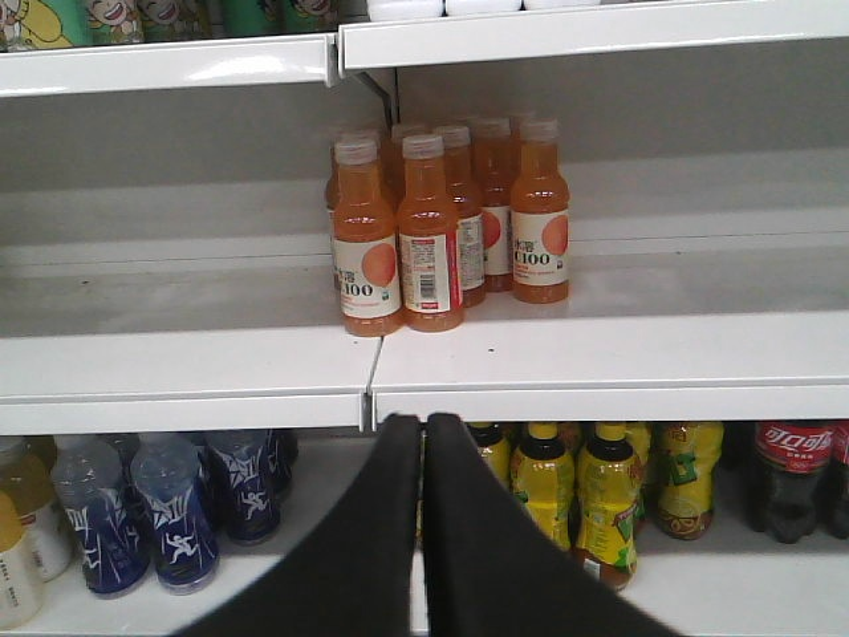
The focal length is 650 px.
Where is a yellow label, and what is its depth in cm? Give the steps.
Position in the image: (608, 485)
Opposite edges: (581, 508), (634, 510)
Apparent size = sqrt((634 - 581)^2 + (510 - 508)^2) = 53 px
Physical size ≈ 5.3 cm
Depth = focal length * physical size / apparent size = 650 * 5.3 / 53 = 65.0 cm
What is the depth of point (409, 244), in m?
0.65
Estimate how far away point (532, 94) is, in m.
0.81
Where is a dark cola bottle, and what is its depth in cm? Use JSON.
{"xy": [791, 447], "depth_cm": 71.6}
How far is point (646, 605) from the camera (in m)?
0.70
